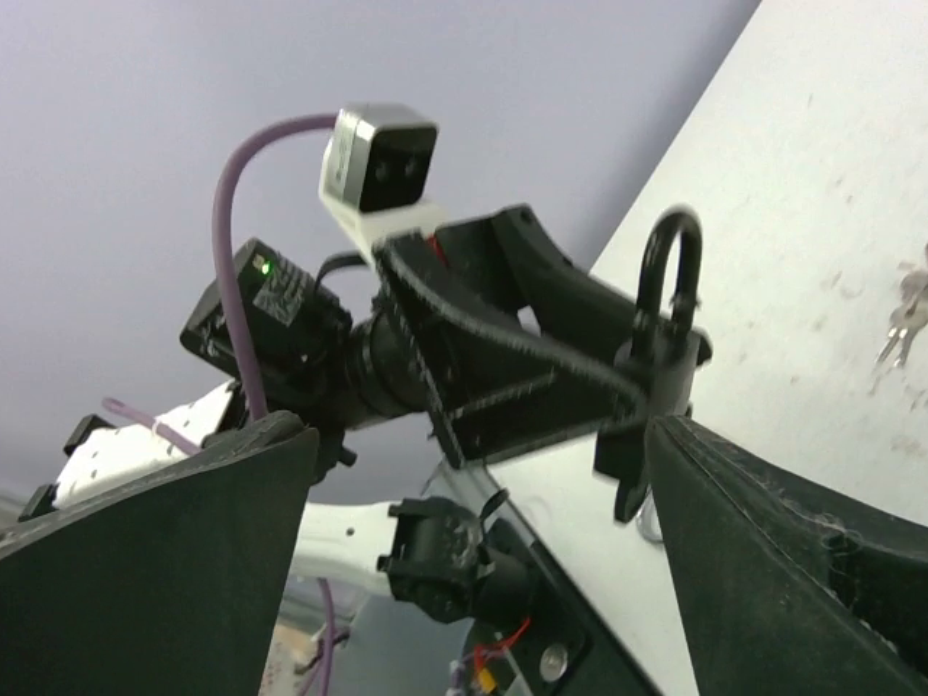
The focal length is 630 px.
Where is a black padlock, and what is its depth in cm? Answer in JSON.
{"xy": [667, 348], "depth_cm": 23.2}
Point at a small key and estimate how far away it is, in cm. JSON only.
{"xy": [911, 318], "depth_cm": 41.9}
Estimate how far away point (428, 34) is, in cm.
70.8
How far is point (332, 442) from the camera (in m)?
0.361
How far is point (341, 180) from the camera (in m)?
0.275
